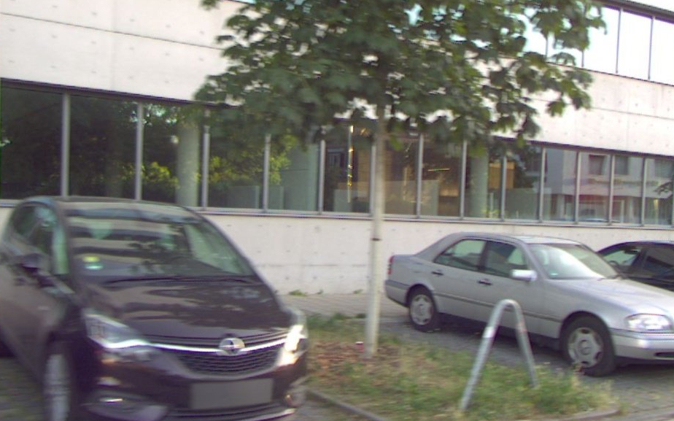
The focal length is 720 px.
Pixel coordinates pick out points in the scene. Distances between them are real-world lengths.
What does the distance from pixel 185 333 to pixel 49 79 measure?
744 cm

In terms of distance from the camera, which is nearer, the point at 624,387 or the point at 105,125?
the point at 624,387

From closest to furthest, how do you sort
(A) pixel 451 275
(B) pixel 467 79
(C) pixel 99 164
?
(B) pixel 467 79 < (A) pixel 451 275 < (C) pixel 99 164

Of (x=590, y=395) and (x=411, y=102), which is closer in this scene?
(x=590, y=395)

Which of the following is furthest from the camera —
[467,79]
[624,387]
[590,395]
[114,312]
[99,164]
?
[99,164]

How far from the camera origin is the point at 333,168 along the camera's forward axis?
31.9 meters

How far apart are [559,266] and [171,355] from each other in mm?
5922

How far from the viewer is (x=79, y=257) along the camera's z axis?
5.09 m

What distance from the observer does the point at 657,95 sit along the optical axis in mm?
19570

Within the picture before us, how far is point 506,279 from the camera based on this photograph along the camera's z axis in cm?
910

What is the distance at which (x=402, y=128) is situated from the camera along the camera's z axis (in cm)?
835

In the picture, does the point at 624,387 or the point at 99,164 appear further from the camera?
the point at 99,164

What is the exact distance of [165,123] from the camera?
36.0 meters

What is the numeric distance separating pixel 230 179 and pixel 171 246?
27.3 meters

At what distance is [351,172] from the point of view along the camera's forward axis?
43.5 m

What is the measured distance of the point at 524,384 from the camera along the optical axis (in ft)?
21.8

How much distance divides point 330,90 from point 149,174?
93.4 ft

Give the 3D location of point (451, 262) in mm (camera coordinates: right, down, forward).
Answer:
(1635, 732, 10665)

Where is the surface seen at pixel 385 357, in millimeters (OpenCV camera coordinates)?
(502, 1508, 7748)

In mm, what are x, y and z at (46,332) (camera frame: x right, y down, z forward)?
(-2077, 833, 4897)

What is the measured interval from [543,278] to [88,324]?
587 centimetres

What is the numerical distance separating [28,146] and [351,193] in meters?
28.9

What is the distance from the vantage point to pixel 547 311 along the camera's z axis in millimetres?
8525
